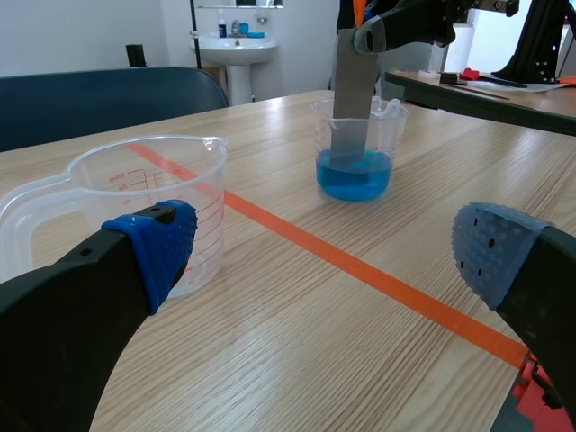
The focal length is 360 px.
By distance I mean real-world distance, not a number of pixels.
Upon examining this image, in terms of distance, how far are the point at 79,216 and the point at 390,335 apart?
0.286 m

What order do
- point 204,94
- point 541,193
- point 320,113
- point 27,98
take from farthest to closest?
point 204,94, point 27,98, point 541,193, point 320,113

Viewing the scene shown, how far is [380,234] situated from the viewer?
0.309 m

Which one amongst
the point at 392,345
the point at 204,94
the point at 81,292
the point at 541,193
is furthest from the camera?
the point at 204,94

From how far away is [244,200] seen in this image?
36.0cm

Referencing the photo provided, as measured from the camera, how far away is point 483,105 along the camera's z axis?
33.03 inches

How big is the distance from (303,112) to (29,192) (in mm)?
572

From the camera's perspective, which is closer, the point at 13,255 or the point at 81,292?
the point at 81,292

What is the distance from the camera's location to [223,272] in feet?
0.850

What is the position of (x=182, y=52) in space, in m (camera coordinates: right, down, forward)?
(-0.616, -0.963, 1.991)

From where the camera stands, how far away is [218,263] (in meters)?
0.238

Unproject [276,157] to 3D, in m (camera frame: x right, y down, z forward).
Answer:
(-0.019, -0.085, 0.466)

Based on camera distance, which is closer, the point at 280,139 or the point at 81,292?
the point at 81,292

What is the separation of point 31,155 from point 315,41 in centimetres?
247.2

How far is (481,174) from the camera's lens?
43.6 centimetres

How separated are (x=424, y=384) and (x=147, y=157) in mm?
225

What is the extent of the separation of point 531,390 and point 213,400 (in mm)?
162

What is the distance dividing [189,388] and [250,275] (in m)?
0.094

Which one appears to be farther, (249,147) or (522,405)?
(249,147)

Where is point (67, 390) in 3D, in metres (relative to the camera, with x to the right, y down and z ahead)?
(-0.043, 0.032, 0.067)

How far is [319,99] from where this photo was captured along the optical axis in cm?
79.7

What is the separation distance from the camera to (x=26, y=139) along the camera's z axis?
1.767 feet

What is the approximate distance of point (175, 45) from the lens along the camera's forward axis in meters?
1.956
